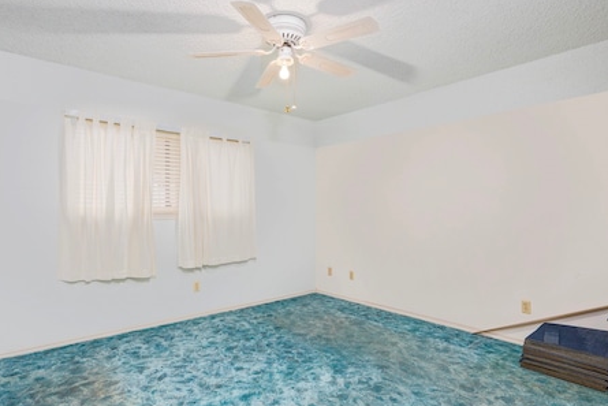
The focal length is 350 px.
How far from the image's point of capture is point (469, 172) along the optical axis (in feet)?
11.7

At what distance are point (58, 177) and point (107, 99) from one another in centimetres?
88

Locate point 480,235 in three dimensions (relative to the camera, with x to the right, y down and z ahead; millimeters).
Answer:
(1744, 329, 3474)

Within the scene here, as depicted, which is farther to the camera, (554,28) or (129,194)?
(129,194)

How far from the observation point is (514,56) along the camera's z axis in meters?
3.06

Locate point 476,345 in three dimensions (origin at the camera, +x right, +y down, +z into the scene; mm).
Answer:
(1558, 1291, 3155)

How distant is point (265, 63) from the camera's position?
3.11 metres

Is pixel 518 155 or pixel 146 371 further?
pixel 518 155

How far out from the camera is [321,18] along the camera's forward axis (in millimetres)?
2343

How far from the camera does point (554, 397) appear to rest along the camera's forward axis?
227 cm

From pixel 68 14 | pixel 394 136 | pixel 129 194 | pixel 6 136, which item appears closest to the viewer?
pixel 68 14

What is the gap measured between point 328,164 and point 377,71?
1.84m

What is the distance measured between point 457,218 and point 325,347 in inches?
74.3

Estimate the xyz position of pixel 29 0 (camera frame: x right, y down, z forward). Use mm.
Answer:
(-1714, -1259, 2132)

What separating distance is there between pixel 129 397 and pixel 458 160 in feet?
11.6

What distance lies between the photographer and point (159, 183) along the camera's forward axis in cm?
369

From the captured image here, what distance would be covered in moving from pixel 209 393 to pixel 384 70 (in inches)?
120

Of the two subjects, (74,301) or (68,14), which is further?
(74,301)

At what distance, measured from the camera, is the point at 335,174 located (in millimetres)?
4896

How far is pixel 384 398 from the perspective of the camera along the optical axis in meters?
2.24

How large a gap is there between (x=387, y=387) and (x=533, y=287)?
1733 mm

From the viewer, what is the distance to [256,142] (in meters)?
4.52

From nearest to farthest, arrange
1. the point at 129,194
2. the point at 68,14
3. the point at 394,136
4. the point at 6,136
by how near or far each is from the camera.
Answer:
the point at 68,14
the point at 6,136
the point at 129,194
the point at 394,136
